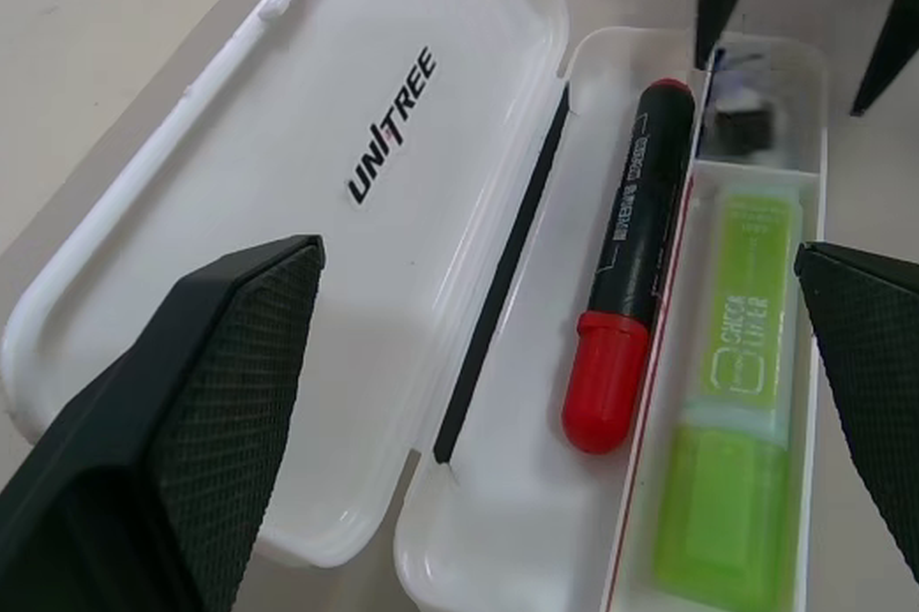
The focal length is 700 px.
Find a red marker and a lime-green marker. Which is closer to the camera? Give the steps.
Red marker: at (634, 238), depth ≈ 20.2 cm
Lime-green marker: at (739, 450), depth ≈ 16.0 cm
Comparison: 16.0 < 20.2
Answer: lime-green marker
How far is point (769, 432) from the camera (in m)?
0.162
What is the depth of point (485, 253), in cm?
20.9
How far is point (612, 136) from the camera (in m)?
0.241
